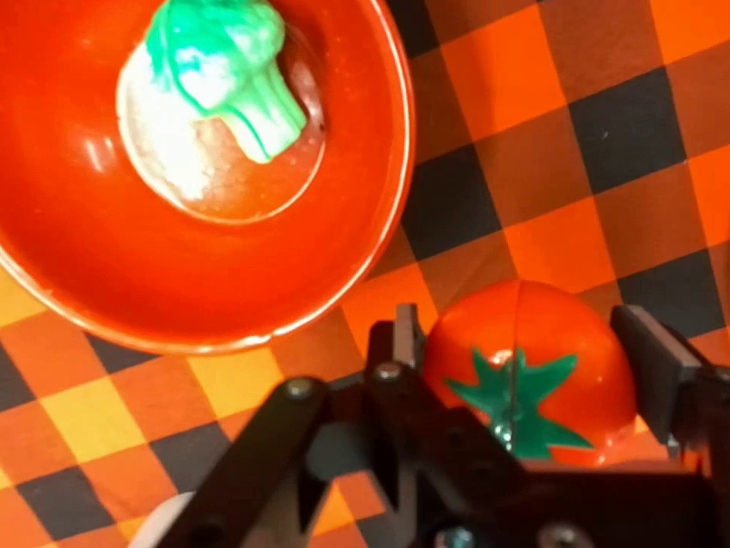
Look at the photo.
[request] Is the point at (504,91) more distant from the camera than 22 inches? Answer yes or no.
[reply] no
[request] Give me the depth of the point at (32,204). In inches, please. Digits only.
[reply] 9.2
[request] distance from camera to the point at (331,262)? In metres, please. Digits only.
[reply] 0.216
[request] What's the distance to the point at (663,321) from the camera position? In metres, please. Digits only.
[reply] 0.249
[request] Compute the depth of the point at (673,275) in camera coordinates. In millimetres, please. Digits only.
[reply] 242
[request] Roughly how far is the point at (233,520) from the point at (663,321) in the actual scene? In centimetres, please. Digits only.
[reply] 22.8
